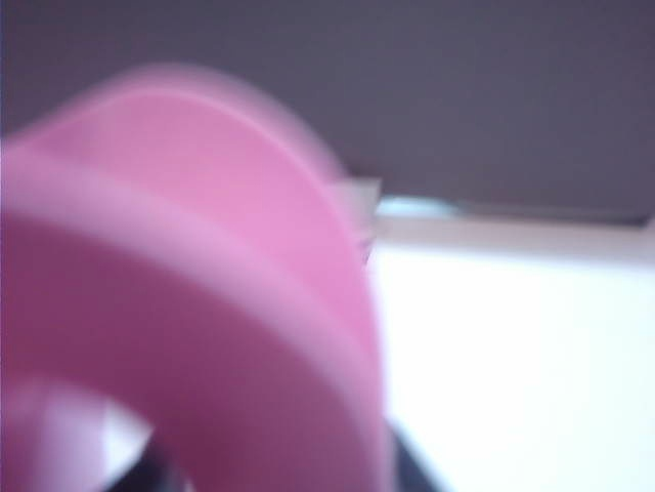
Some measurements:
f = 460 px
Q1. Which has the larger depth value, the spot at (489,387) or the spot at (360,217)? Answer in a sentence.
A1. The more distant is the spot at (360,217).

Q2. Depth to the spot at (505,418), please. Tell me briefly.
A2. Depth: 27.8 cm.

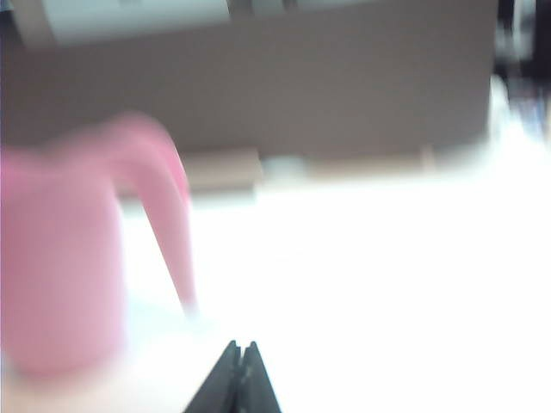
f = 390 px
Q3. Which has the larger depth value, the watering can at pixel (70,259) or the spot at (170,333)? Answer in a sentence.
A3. The more distant is the spot at (170,333).

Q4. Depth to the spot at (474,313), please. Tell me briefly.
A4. Depth: 34.5 cm.

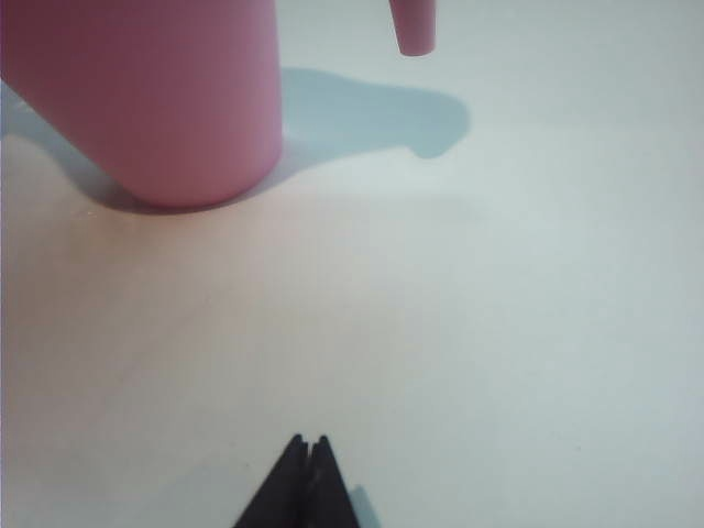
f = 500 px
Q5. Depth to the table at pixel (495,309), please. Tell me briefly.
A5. Depth: 16.0 cm.

